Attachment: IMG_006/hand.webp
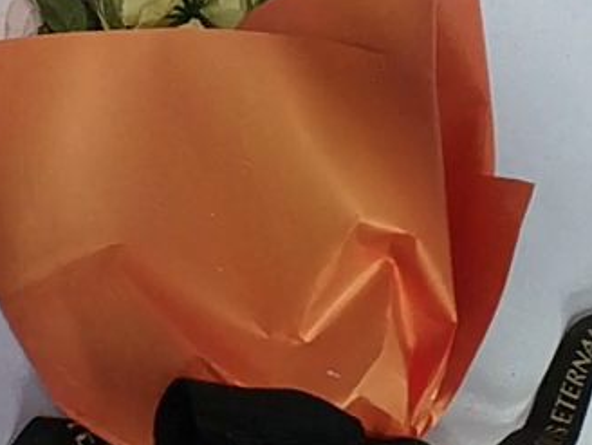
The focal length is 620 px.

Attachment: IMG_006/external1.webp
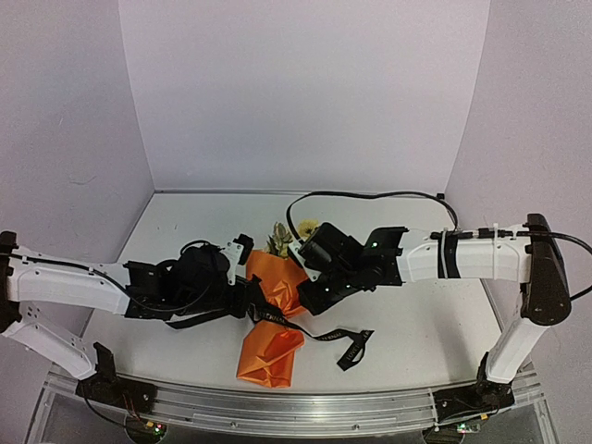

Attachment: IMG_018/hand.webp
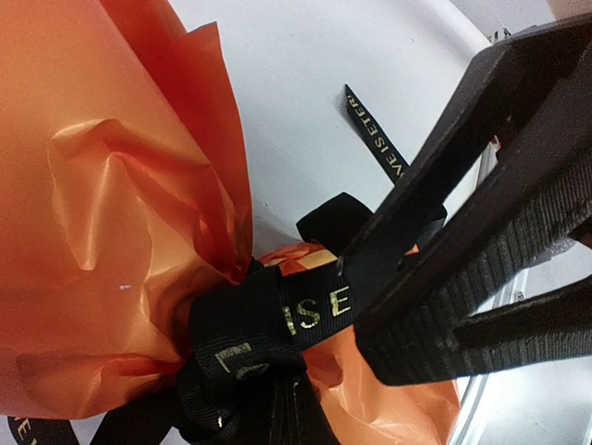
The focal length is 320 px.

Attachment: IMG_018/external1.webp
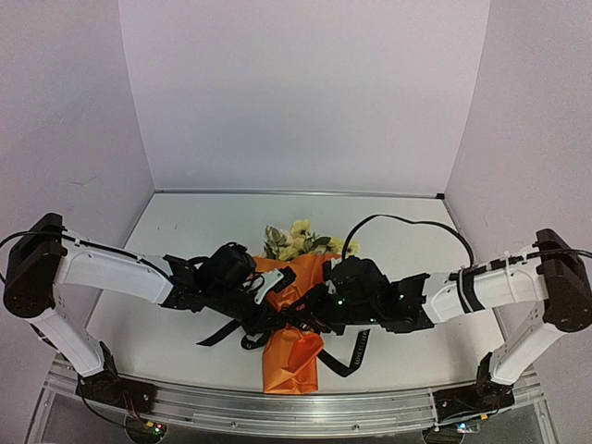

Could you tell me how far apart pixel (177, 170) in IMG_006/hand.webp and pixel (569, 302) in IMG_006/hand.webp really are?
Approximately 8.5 inches.
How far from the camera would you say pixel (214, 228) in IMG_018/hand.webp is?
Approximately 3.9 inches.
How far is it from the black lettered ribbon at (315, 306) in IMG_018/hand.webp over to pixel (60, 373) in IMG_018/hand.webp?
Approximately 3.1 inches.
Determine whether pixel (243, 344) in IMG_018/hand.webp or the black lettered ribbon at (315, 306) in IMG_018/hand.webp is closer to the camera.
Pixel (243, 344) in IMG_018/hand.webp.
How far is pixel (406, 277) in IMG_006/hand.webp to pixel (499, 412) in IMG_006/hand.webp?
Approximately 4.9 inches.
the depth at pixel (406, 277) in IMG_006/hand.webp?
Approximately 6.5 inches.
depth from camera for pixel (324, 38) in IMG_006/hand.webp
Approximately 6.6 inches.
